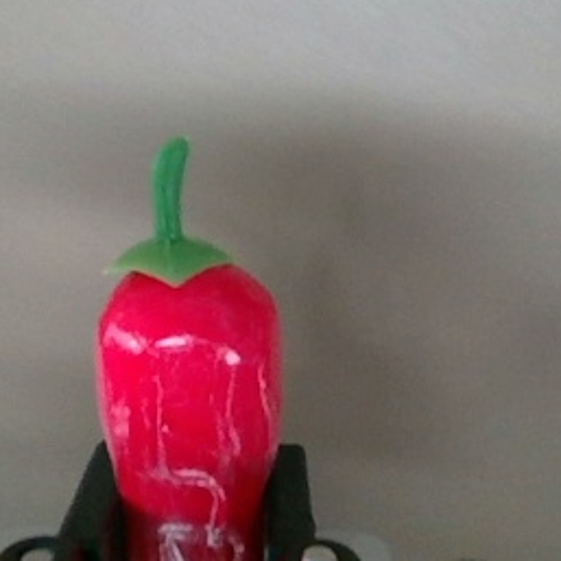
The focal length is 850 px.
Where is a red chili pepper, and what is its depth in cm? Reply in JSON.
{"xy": [188, 380], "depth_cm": 13.4}
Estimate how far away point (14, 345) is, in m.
0.253
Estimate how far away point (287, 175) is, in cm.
23.6
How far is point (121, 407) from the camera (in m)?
0.137
